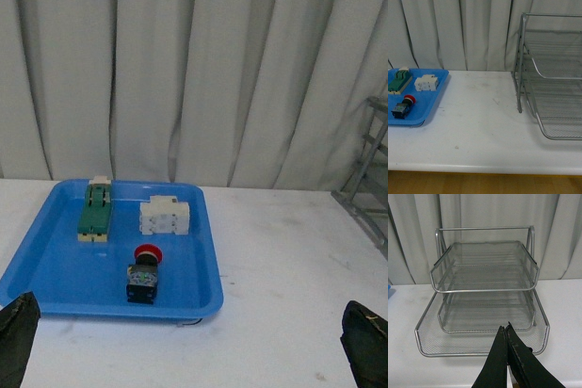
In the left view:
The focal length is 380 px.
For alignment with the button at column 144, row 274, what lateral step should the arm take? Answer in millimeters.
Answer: 16 mm left
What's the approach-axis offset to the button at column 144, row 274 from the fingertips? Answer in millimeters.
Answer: 285 mm
